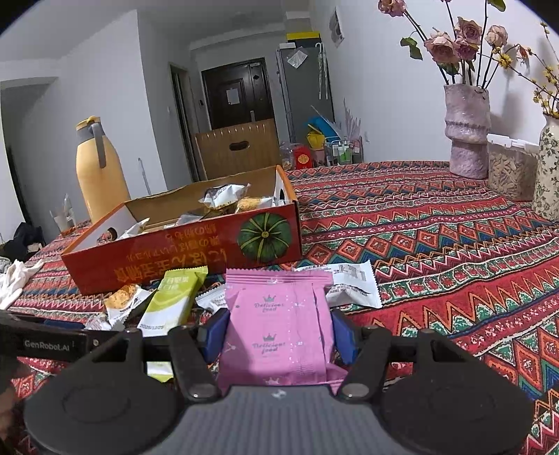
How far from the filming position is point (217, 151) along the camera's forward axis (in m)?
1.154

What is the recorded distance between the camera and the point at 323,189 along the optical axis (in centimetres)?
52.8

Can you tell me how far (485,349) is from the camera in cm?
14.2

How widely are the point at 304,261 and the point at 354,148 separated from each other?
6.279 feet

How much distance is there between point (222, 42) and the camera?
135.81 inches

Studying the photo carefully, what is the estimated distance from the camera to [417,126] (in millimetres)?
977

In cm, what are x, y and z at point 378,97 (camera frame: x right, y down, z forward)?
(61.0, -96.6, 133.1)

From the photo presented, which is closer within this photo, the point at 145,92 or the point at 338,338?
the point at 338,338

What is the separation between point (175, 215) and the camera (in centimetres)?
48.7

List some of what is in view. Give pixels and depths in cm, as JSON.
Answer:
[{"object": "tabletop", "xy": [436, 245], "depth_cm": 27.9}, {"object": "pink packet", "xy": [279, 326], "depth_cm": 12.8}, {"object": "orange box", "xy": [181, 255], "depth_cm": 28.0}]

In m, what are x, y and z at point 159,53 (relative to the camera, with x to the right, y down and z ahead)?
(-1.544, -2.528, 2.305)

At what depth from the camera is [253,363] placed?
11.1cm

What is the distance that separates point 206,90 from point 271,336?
512.7 cm

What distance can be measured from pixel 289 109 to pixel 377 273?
298.9 centimetres

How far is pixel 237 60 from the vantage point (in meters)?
3.692

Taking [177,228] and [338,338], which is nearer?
[338,338]

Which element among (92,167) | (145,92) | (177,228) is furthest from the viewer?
(145,92)

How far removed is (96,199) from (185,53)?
13.871ft
